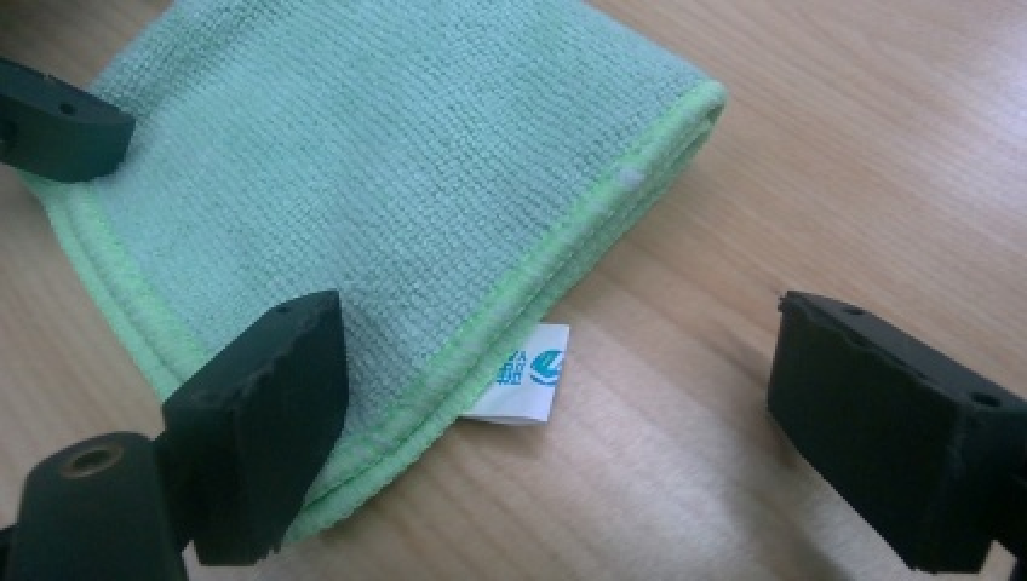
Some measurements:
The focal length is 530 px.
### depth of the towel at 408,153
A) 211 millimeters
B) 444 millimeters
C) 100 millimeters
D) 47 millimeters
C) 100 millimeters

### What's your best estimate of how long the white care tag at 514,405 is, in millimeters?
20 millimeters.

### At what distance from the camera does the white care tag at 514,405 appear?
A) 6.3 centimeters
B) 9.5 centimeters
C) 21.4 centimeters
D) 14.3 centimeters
B) 9.5 centimeters

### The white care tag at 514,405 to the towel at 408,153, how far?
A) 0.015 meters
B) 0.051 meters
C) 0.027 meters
B) 0.051 meters

